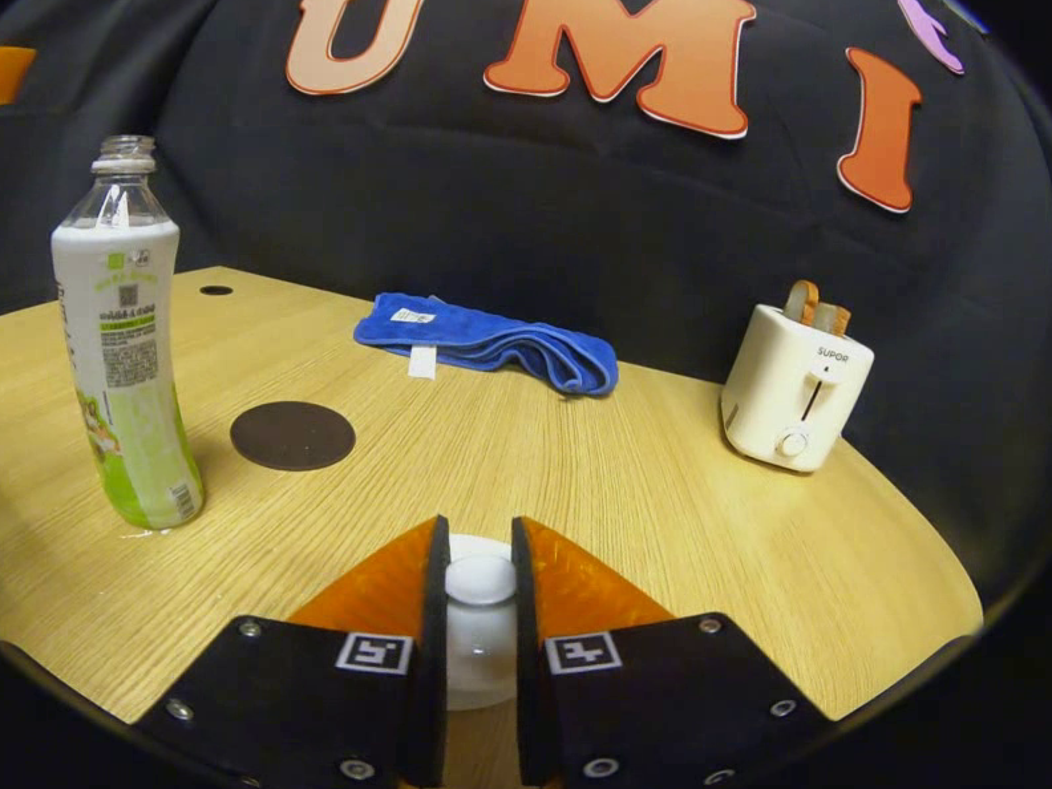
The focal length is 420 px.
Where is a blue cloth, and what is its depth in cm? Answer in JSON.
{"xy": [480, 339], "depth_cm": 46.6}
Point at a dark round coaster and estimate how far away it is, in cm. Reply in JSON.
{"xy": [291, 436], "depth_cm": 27.9}
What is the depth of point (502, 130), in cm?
48.5
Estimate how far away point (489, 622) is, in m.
0.09
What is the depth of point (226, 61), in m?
0.56
